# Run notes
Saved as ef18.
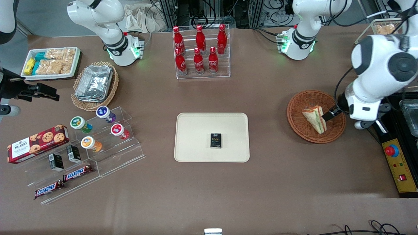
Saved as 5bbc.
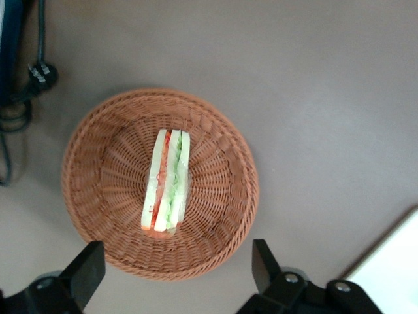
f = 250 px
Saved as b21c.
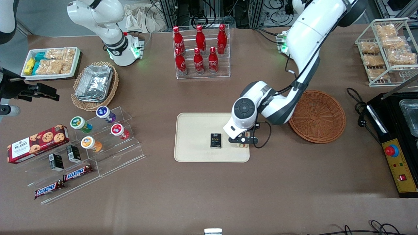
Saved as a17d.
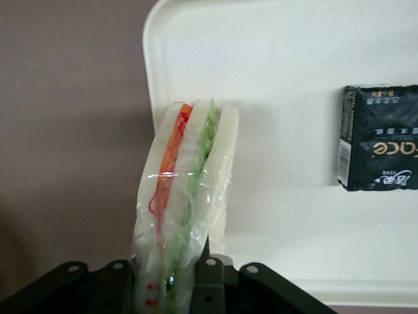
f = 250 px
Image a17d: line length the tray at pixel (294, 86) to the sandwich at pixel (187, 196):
12 cm.
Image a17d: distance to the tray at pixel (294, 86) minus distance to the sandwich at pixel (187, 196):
7 cm.
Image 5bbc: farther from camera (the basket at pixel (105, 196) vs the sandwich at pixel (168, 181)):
The basket.
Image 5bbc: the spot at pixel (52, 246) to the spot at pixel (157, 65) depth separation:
8 cm.
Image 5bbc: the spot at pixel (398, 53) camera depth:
36 cm.
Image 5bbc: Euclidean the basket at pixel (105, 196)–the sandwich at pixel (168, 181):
16 cm.
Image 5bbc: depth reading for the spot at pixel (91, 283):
13 cm.
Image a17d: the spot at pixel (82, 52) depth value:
20 cm.
